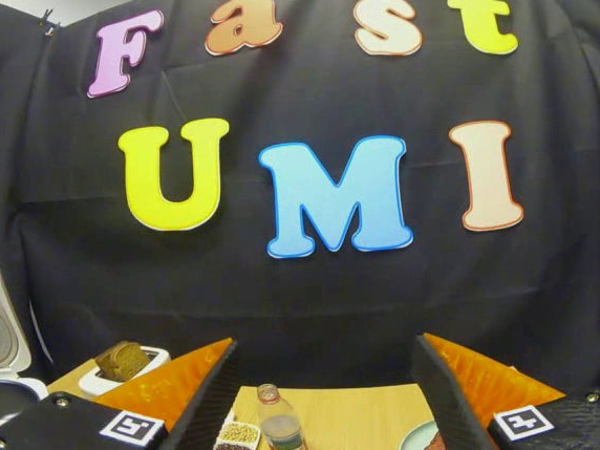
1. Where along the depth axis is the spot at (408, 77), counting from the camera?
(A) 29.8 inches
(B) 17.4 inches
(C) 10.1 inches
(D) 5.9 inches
(A) 29.8 inches
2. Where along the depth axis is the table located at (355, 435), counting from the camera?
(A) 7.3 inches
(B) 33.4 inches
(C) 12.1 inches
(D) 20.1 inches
(D) 20.1 inches
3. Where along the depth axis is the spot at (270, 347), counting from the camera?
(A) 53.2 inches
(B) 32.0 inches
(B) 32.0 inches
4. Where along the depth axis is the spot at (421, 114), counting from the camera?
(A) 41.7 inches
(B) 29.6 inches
(B) 29.6 inches
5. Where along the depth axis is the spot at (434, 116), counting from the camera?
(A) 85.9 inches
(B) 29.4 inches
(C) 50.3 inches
(B) 29.4 inches
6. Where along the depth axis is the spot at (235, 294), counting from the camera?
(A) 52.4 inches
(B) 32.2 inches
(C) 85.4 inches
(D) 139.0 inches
(B) 32.2 inches
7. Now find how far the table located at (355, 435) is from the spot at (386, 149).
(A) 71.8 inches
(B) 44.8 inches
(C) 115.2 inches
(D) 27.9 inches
(D) 27.9 inches
